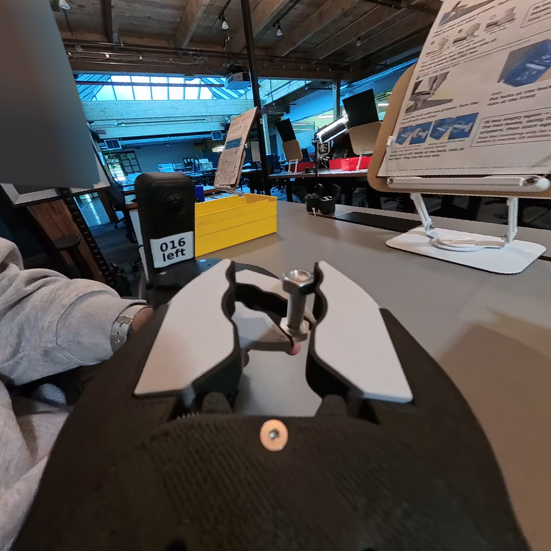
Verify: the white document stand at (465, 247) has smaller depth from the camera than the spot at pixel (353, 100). Yes
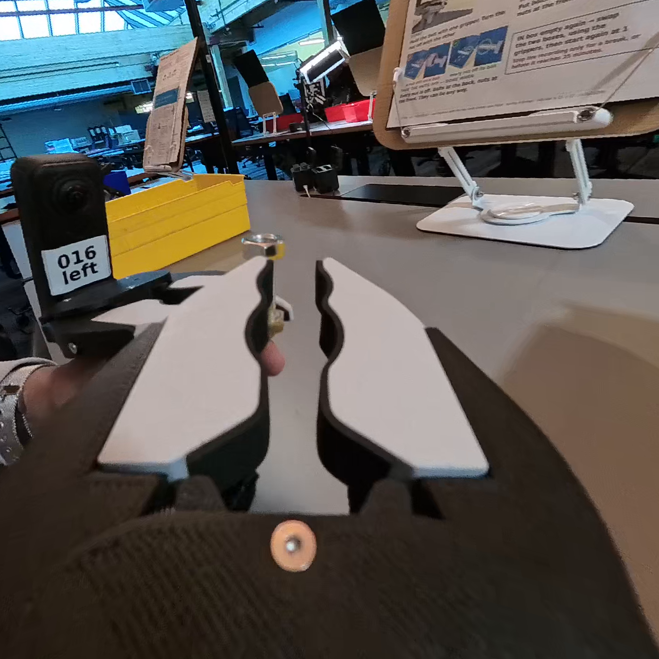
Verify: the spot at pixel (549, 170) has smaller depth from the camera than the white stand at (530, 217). No
